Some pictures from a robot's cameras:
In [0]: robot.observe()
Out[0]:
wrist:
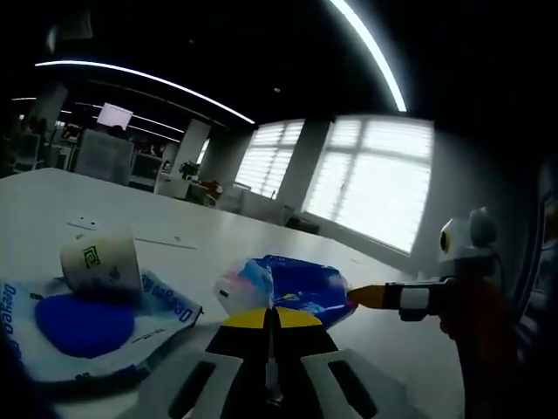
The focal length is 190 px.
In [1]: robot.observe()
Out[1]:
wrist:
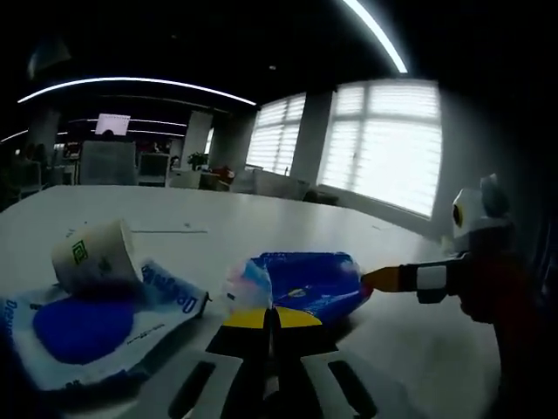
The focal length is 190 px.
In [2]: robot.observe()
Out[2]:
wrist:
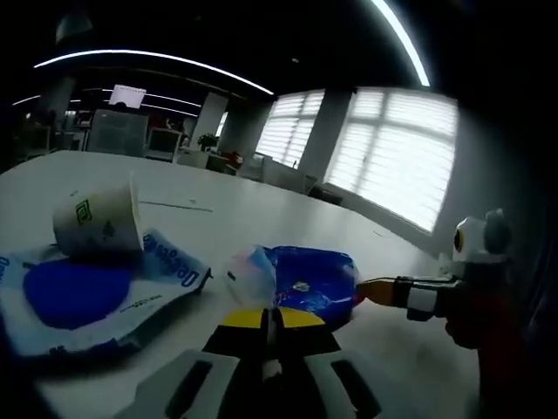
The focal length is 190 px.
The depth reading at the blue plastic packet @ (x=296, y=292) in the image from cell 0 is 0.14 m.
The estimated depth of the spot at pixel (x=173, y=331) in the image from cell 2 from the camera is 0.10 m.
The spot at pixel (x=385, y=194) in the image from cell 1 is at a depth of 1.81 m.
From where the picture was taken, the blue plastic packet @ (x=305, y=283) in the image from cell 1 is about 0.15 m away.
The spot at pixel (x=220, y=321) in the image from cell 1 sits 0.14 m from the camera.
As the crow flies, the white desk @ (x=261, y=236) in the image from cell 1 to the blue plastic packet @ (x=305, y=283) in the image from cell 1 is 0.24 m.
